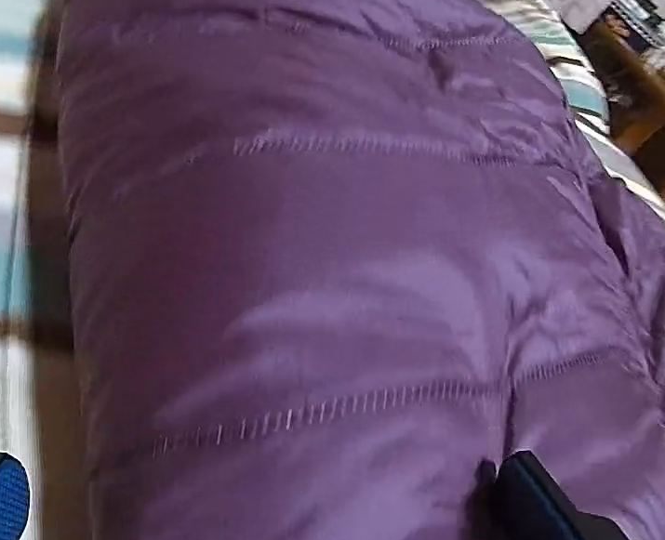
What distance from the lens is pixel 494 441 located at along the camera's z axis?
0.388ft

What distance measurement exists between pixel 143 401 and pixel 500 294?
87 mm

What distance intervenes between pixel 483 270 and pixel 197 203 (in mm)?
69

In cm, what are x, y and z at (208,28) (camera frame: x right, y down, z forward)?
(-3.5, -7.2, 15.7)

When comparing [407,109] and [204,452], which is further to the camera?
[407,109]

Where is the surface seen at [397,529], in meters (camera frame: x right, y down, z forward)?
(0.013, 0.047, 0.097)

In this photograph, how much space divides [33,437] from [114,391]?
0.136ft

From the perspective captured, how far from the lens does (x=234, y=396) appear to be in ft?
0.331

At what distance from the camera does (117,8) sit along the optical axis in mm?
171

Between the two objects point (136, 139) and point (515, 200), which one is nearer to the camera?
point (136, 139)

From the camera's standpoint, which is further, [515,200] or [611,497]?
[515,200]

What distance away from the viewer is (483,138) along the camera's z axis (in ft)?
0.555

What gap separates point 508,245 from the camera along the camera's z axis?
0.483 feet

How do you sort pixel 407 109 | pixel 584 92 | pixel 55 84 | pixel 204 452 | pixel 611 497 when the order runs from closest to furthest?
pixel 204 452
pixel 611 497
pixel 407 109
pixel 55 84
pixel 584 92

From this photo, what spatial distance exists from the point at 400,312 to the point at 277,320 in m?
0.027

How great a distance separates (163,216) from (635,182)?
1.774 ft

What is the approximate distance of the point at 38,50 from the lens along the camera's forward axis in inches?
8.34

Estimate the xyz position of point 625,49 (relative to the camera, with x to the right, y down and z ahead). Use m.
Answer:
(0.840, -0.623, 1.392)

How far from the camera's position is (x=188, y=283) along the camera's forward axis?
114 mm

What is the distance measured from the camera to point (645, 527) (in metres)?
0.122

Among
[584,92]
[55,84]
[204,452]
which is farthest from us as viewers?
[584,92]

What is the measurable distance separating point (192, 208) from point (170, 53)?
0.195 ft

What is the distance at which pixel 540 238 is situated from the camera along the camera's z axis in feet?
0.516
